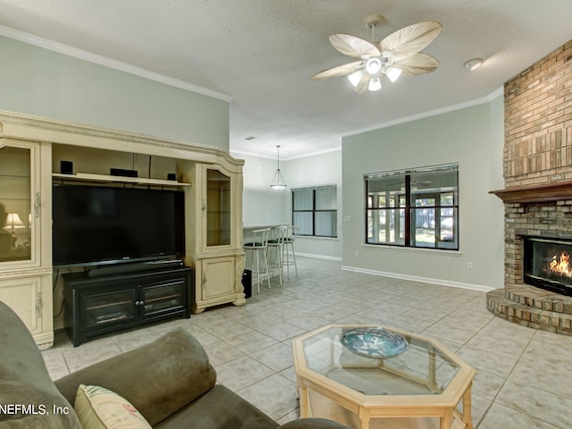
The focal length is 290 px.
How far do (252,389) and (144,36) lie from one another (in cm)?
331

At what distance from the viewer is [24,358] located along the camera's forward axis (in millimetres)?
734

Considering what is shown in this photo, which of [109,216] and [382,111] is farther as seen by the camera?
[382,111]

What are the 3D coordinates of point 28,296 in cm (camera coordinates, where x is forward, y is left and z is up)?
(258, 230, -73)

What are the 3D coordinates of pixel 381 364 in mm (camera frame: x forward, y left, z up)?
(1816, -583, -917)

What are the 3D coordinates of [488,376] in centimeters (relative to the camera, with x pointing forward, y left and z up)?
(227, -154, -123)

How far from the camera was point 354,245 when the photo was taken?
21.1 ft

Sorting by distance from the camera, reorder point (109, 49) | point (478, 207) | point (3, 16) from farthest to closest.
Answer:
1. point (478, 207)
2. point (109, 49)
3. point (3, 16)

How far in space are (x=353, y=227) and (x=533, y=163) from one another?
3.28 meters

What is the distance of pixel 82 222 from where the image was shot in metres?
2.93

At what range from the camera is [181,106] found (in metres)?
3.92

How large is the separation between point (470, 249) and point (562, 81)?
2.56 meters

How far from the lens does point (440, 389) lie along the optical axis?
1469 mm

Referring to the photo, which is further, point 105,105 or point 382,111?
point 382,111

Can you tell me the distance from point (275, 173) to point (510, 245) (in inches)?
251

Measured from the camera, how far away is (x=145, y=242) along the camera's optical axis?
3.37 m

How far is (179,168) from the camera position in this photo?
3.84 m

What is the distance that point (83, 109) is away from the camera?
319 centimetres

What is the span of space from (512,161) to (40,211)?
5.62m

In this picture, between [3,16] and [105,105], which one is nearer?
[3,16]

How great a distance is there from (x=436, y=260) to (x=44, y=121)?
5.74 metres

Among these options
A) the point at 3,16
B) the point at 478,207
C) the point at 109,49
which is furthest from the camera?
the point at 478,207

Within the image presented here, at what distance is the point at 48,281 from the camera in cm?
267
